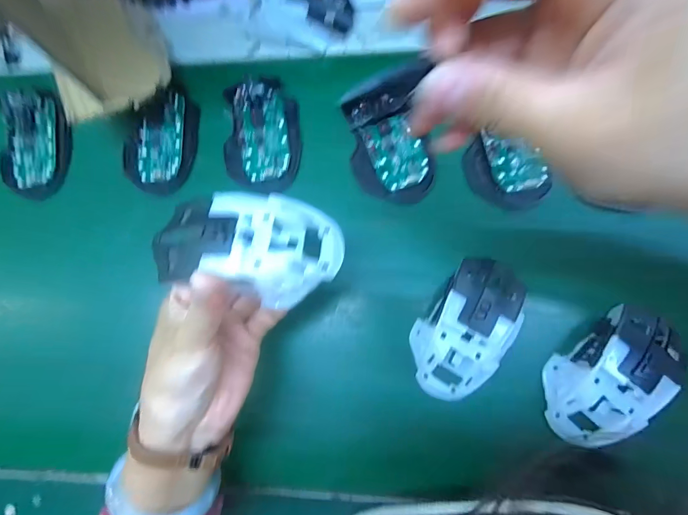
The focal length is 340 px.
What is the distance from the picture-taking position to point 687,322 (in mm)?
309

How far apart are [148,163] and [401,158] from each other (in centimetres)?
24.7

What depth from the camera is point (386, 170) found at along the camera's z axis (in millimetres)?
310

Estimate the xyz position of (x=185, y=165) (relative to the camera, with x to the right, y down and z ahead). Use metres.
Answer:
(-0.158, -0.093, 0.334)

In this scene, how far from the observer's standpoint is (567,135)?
109 mm

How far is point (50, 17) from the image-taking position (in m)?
0.34

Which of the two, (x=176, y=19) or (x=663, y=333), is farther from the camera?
(x=176, y=19)

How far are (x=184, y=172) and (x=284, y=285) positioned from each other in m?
0.21

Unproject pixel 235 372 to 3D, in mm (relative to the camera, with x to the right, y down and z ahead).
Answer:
(-70, 75, 217)

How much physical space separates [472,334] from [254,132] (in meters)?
0.27

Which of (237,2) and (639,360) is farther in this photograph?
(237,2)

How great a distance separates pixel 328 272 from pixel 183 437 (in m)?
0.13

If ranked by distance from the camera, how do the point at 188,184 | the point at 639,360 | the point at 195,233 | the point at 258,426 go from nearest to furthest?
1. the point at 195,233
2. the point at 639,360
3. the point at 258,426
4. the point at 188,184

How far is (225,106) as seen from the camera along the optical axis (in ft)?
1.09

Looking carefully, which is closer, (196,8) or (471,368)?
(471,368)

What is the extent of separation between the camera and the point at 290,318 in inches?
12.72

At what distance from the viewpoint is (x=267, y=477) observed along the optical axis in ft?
0.95

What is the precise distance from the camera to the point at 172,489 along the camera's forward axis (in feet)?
0.67

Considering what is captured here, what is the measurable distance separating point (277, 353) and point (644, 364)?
285mm

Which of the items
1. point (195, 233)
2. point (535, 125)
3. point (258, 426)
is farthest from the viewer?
point (258, 426)

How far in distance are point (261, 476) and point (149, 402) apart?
0.15 m

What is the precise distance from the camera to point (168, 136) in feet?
1.09

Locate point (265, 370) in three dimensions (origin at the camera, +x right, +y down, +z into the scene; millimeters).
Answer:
(-73, 105, 310)
